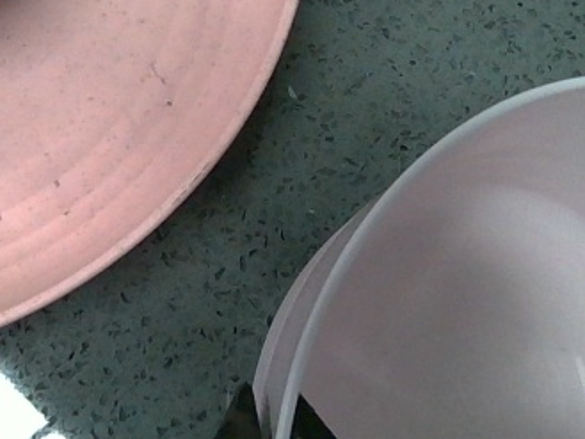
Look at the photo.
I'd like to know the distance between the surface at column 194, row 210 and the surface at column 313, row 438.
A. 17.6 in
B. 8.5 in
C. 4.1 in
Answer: C. 4.1 in
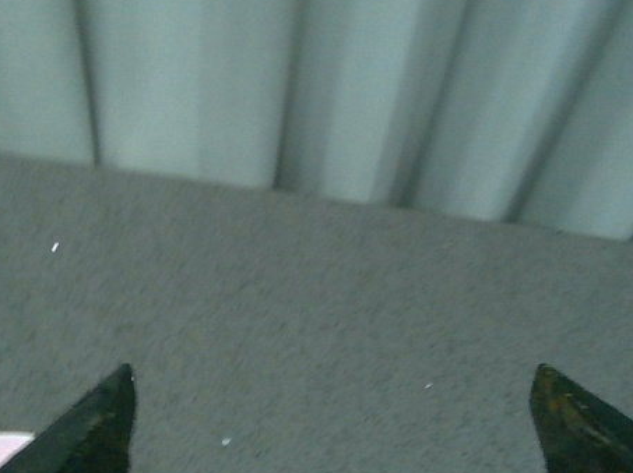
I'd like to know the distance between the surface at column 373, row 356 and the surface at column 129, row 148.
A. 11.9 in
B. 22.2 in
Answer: A. 11.9 in
